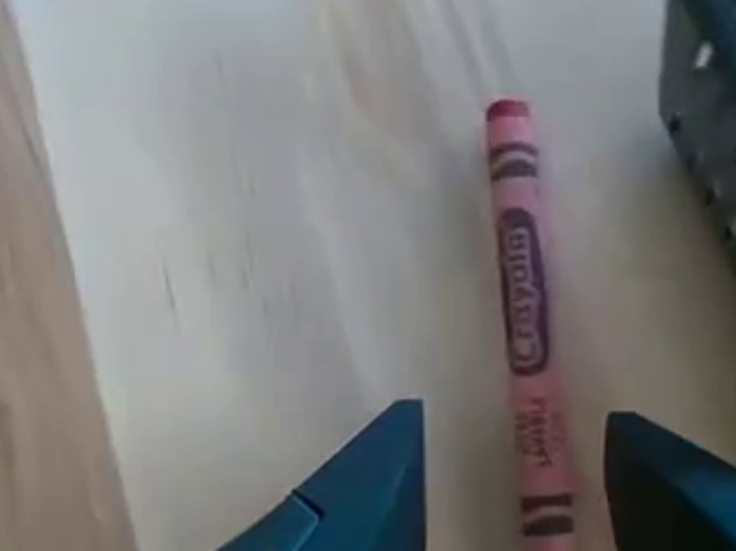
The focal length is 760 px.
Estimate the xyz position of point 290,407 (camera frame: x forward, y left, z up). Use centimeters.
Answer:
(13.5, 1.3, -2.3)

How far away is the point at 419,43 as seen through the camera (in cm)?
14.8

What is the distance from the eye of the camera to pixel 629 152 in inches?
5.48

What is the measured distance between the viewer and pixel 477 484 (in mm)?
128

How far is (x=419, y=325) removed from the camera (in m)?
0.136

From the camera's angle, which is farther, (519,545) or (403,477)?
(519,545)

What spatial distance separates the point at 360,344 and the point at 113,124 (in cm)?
6.3

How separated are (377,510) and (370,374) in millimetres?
63

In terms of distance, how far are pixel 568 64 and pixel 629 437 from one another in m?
0.081

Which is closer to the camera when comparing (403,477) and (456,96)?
(403,477)

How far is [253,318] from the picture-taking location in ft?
0.456

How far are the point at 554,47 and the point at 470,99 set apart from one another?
0.020 metres

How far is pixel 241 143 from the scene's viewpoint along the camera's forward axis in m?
0.147

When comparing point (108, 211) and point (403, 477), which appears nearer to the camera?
point (403, 477)

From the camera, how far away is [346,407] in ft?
0.438

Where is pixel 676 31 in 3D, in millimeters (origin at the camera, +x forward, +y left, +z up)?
(109, -46, 36)

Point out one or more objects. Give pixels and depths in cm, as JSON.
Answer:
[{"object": "red crayon", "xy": [524, 353], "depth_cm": 13.0}]

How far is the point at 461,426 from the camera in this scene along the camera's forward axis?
13.1 centimetres
